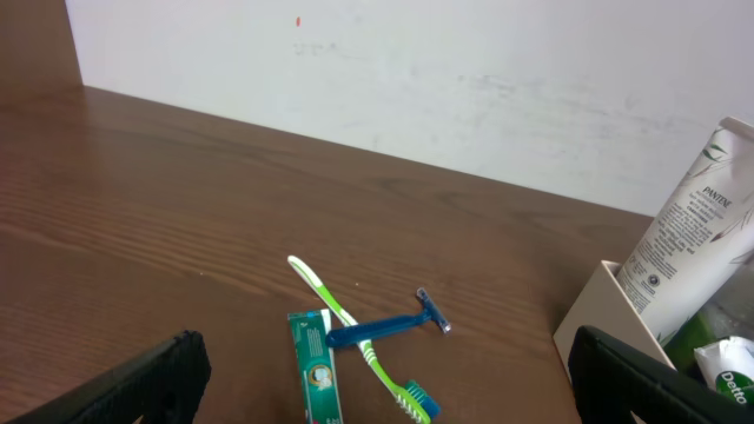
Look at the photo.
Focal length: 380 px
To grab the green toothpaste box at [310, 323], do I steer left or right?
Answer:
Going by the photo, left.
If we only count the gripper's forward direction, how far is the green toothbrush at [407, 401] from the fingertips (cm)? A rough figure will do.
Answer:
Close to 10cm.
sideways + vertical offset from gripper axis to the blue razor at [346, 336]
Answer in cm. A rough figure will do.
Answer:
Move 2cm to the left and 14cm down.
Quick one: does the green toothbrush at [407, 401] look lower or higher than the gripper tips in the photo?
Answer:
In the photo, the green toothbrush at [407, 401] appears lower than the gripper tips.
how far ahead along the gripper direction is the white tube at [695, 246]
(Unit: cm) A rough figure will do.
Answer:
Roughly 14cm ahead of the tips.
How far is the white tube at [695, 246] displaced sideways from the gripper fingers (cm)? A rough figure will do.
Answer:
20cm to the right, more or less.
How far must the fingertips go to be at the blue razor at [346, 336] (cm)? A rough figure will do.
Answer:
Around 20cm, I'd say.
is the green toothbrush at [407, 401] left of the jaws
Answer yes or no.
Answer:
no
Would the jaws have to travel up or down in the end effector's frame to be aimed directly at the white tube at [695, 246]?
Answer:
It's down in the gripper's frame.
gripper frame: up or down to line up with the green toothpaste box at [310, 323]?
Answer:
Move the gripper down.
